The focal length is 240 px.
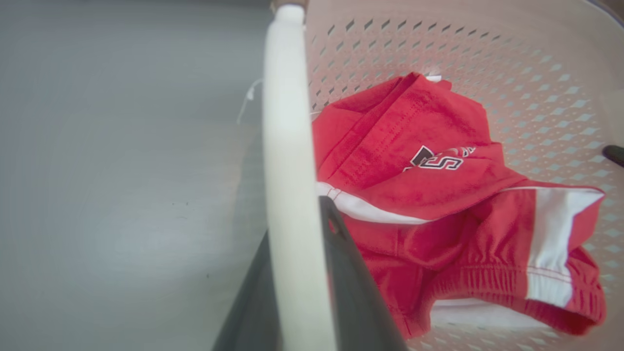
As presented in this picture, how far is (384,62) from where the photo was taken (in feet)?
0.610

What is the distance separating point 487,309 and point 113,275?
278 mm

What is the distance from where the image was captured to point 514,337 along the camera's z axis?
0.153 meters

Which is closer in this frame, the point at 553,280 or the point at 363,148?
the point at 553,280

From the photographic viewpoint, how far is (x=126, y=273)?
177mm

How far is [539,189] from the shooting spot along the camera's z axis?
0.487 ft

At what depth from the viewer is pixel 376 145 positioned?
0.587ft

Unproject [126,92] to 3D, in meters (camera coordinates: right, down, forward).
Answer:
(-0.155, -0.078, 0.192)

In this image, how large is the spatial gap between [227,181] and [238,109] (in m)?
0.066

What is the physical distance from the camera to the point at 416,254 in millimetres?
166

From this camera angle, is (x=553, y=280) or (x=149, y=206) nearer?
(x=553, y=280)

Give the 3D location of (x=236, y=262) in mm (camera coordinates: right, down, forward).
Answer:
(-64, 64, 201)

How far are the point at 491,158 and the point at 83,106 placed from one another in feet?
1.061

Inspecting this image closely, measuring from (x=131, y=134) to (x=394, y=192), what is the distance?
0.693 feet

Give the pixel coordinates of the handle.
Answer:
(288, 122)

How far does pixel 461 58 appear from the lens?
0.196 metres

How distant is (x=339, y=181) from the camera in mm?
182
